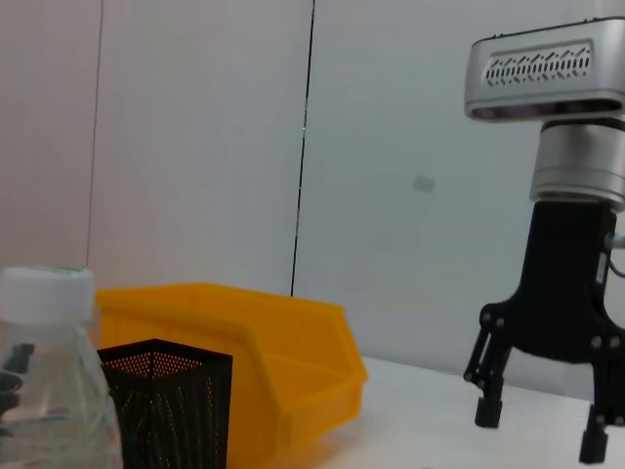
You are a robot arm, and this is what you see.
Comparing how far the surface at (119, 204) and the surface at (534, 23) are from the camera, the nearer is the surface at (119, 204).
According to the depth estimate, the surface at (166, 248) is 68.4cm from the camera.
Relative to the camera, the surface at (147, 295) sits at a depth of 57.6cm.
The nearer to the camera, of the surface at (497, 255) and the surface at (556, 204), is the surface at (556, 204).
